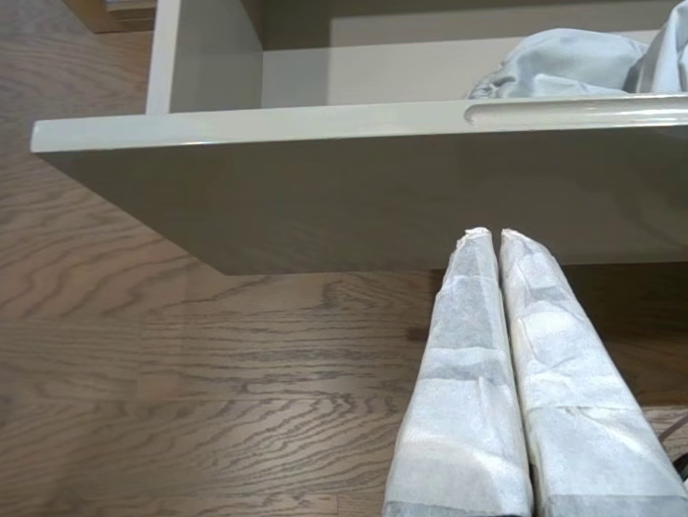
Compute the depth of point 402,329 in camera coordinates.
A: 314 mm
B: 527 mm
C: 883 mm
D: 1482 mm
C
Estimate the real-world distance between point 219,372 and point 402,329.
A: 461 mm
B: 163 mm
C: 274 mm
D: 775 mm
C
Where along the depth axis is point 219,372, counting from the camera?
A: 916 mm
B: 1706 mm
A
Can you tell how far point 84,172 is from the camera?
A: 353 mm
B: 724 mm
A
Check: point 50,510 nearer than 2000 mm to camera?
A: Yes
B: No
A
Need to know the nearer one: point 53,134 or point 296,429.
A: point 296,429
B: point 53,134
B
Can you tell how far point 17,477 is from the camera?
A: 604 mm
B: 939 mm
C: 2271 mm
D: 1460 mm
B
